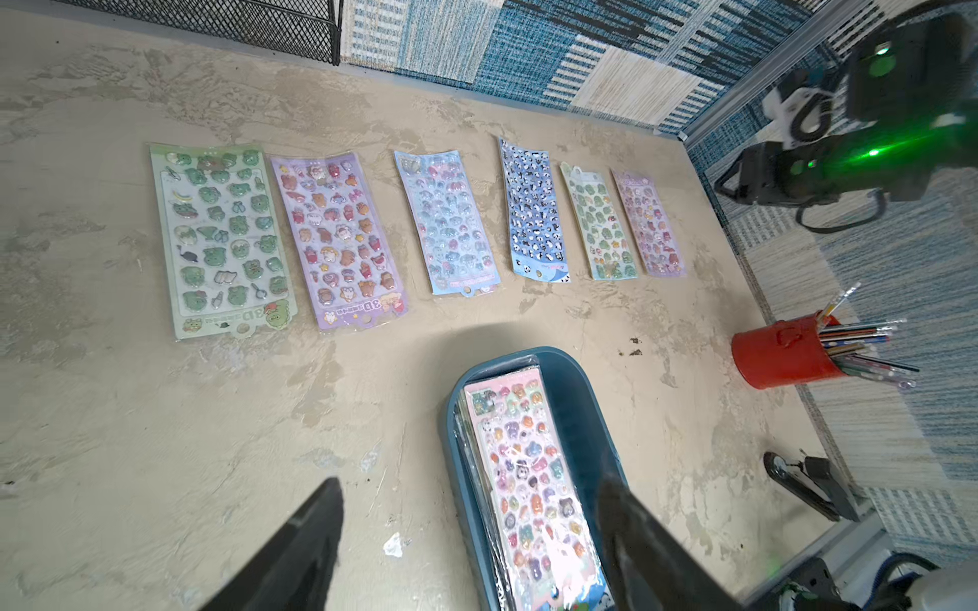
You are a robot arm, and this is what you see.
**Question:** The green sheet located at (x=225, y=238) within 20 centimetres of the fingers' ends? Yes or no?
**Answer:** no

